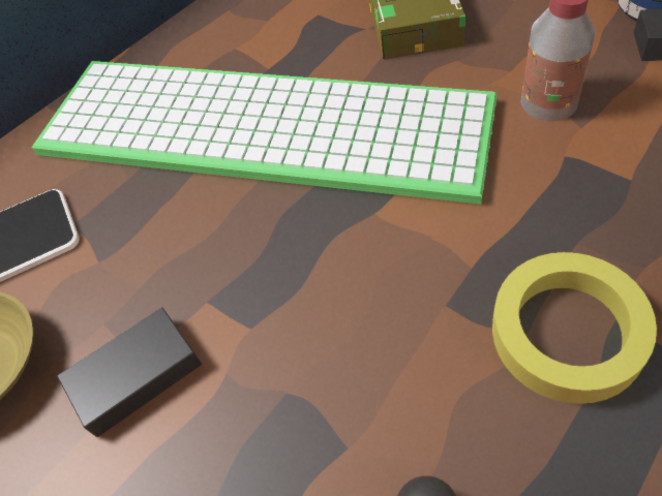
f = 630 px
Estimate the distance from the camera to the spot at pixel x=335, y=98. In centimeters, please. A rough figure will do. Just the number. 61
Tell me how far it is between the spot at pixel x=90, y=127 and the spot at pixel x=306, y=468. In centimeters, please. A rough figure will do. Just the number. 40
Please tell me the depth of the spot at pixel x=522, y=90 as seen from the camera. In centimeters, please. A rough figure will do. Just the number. 58
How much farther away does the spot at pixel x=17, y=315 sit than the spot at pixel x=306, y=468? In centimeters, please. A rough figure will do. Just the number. 8
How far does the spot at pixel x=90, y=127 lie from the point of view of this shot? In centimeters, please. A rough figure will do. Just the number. 63
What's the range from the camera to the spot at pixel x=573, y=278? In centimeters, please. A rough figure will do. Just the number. 46
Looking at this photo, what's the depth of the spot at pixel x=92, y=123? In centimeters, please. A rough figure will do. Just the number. 63
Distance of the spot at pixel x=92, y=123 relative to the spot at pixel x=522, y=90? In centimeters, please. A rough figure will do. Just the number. 42
